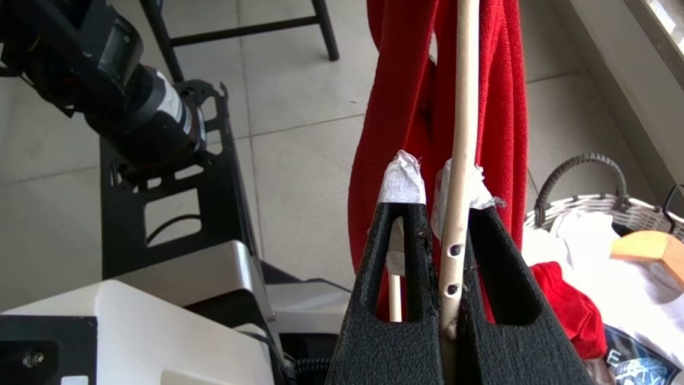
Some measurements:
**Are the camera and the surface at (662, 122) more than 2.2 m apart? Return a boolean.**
False

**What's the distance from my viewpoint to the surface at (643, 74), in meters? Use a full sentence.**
The camera sees the surface at (643, 74) at a depth of 0.942 m.

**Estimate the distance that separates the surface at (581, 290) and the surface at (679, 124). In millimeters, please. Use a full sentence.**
A straight line from the surface at (581, 290) to the surface at (679, 124) would be 514 mm long.

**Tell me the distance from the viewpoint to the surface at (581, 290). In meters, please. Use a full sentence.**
The surface at (581, 290) is at a depth of 0.581 m.

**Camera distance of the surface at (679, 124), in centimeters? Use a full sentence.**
The range from the camera to the surface at (679, 124) is 86.3 cm.

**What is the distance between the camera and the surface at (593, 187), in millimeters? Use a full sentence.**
The surface at (593, 187) sits 1008 mm from the camera.

